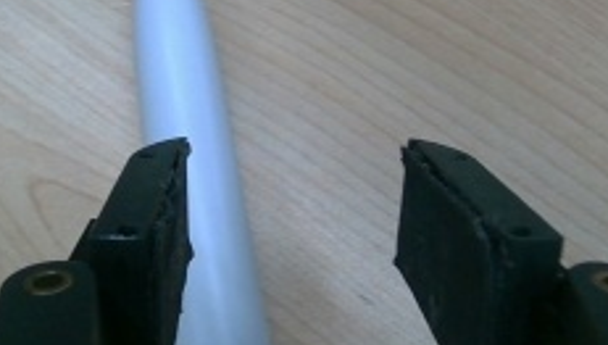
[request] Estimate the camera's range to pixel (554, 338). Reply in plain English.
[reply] Estimated at 7.3 centimetres.
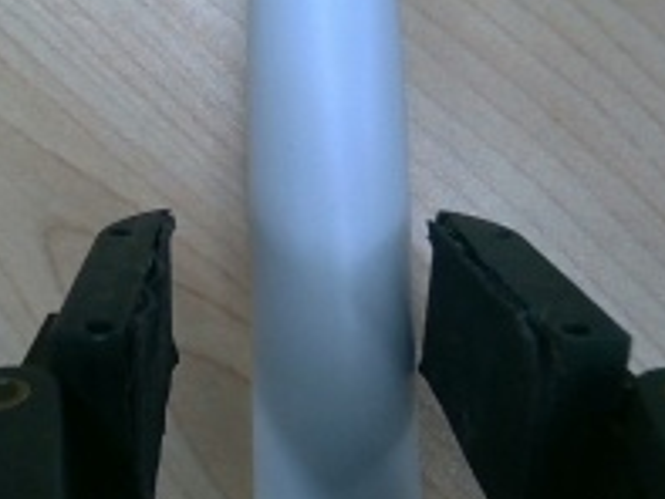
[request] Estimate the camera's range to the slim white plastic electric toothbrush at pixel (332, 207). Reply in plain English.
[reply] Estimated at 9.1 centimetres.
